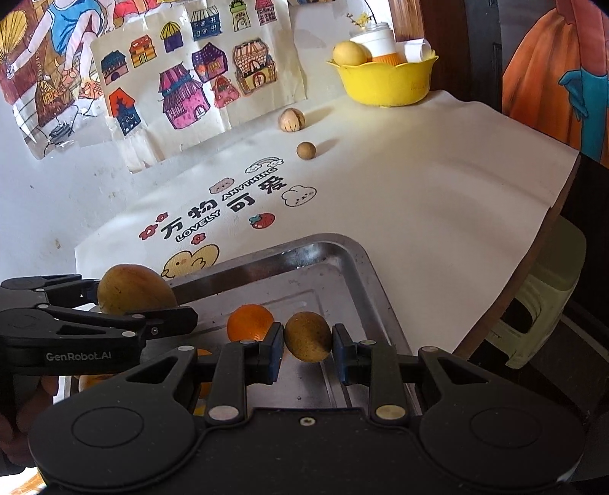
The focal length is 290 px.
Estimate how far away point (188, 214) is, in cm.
36.0
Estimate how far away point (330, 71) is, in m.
0.509
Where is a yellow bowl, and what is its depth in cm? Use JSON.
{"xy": [373, 83], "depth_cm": 40.9}
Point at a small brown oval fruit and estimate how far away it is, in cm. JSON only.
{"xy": [290, 119], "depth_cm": 44.5}
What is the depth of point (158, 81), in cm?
34.5
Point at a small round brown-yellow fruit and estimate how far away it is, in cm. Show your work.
Location: (307, 336)
Endpoints: (308, 311), (308, 362)
Apparent size = 362 − 311 = 51 px
Real size ≈ 2.5 cm
Distance = focal length × real size ÷ apparent size = 290 × 2.5 ÷ 51 = 14.2 cm
